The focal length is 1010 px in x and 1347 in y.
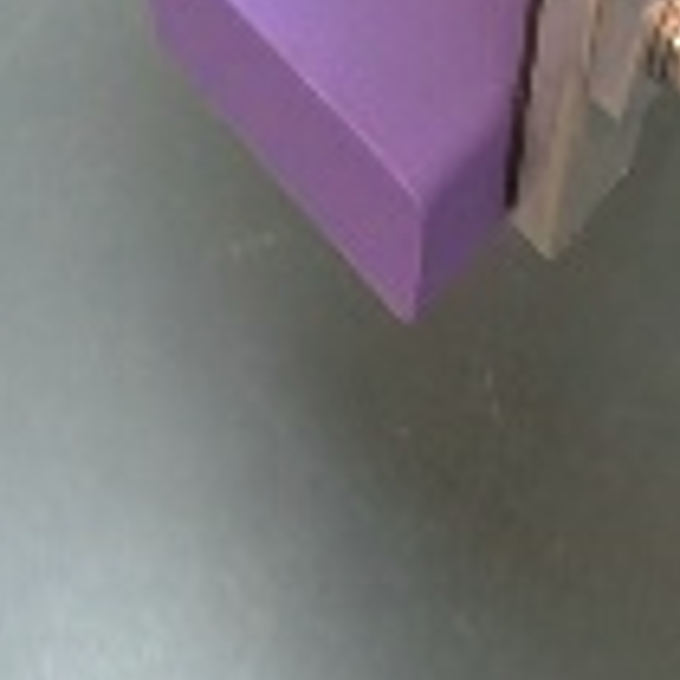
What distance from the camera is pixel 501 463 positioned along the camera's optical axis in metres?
0.19

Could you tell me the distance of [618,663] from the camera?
6.91 inches

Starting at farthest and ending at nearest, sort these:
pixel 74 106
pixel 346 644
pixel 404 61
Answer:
pixel 74 106 → pixel 346 644 → pixel 404 61

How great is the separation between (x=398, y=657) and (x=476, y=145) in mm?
82

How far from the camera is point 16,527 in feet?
0.61

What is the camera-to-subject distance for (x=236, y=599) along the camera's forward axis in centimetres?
18.1

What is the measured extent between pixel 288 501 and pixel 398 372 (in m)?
0.03

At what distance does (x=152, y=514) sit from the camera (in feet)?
0.61

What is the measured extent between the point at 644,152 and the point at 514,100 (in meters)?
0.11

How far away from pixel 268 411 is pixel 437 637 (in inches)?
1.79

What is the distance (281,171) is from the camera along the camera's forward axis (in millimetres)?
135

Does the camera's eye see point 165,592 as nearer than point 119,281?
Yes

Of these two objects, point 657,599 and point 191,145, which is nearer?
point 657,599

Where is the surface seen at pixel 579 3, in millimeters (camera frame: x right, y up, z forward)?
(25, 26, 102)

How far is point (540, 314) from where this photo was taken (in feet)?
0.67

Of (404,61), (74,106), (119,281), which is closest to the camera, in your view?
(404,61)

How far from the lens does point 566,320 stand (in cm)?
20.4

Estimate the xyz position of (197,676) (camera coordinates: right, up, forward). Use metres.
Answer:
(-0.024, -0.042, 0.175)

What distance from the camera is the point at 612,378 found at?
0.650 feet

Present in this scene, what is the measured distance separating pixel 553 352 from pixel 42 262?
10.5cm

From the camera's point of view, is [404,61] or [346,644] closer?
[404,61]

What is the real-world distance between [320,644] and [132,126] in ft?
0.33

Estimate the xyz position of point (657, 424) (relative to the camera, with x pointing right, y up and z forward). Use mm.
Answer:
(61, -12, 194)
